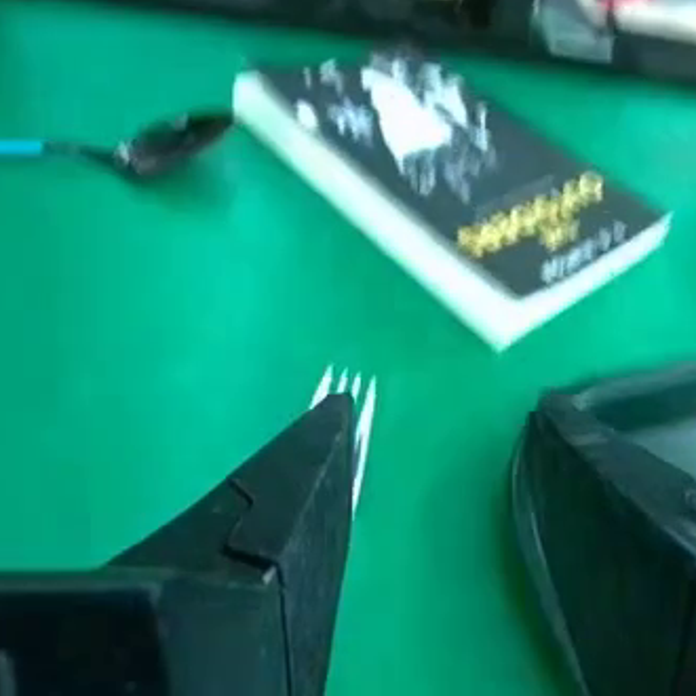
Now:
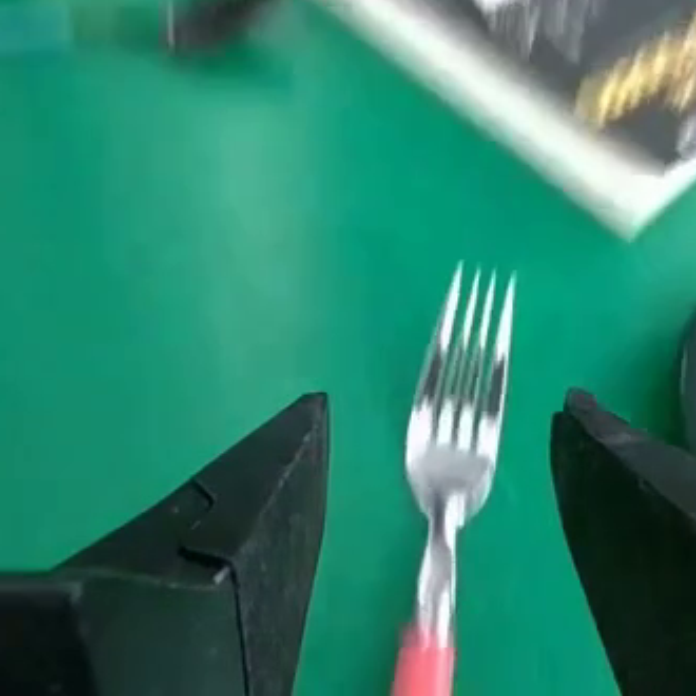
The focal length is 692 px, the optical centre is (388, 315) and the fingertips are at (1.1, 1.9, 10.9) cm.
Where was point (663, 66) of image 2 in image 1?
[539, 216]
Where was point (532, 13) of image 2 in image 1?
[434, 165]
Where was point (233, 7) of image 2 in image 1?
[181, 137]
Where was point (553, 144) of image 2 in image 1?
[441, 270]
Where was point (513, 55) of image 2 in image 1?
[415, 197]
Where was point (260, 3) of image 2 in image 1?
[206, 134]
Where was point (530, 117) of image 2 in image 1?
[421, 245]
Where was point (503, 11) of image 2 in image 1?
[409, 161]
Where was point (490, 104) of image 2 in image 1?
[391, 233]
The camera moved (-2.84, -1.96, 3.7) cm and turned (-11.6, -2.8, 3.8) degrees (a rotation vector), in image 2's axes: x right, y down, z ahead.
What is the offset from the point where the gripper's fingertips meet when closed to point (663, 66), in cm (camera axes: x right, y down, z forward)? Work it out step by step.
In image 1: (539, 216)
Lens distortion: small
Corrected for the turn = (539, 216) rotated by (11.6, 2.8, -3.8) degrees = (572, 53)
Parallax in x = 572 − 663 = -91 px
Pixels from centre = 572 − 388 = 184 px
Depth = (focal length × move right − pixels from centre × move ahead) / parallax = (692 × (-2.84) − 184 × 3.7) / (-91) = (-1965.28 − 680.8) / (-91) = -2646.08 / (-91) = 29.1 cm
Right of the camera ≈ 11.7 cm
Down from the camera ≈ -10.6 cm
Offset = (right, down, depth) − fingertips = (11.7, -10.6, 29.1) − (1.1, 1.9, 10.9) = (10.6, -12.5, 18.2) cm
Is that point where the fingertips would close? no
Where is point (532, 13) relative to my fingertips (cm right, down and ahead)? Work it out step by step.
In image 1: (434, 165)
Lens distortion: small
Corrected for the turn = (434, 165) rotated by (11.6, 2.8, -3.8) degrees = (457, 4)
Parallax in x = 457 − 532 = -75 px
Pixels from centre = 457 − 388 = 69 px
Depth = (focal length × move right − pixels from centre × move ahead) / parallax = (692 × (-2.84) − 69 × 3.7) / (-75) = (-1965.28 − 255.3) / (-75) = -2220.58 / (-75) = 29.6 cm
Right of the camera = (x − centre x) × depth / focal length = (532 − 388) × 29.6 / 692 = 6.2 cm
Down from the camera = (y − centre y) × depth / focal length = (13 − 315) × 29.6 / 692 = -12.9 cm
Offset = (right, down, depth) − fingertips = (6.2, -12.9, 29.6) − (1.1, 1.9, 10.9) = (5.1, -14.8, 18.7) cm
Is that point where the fingertips would close? no
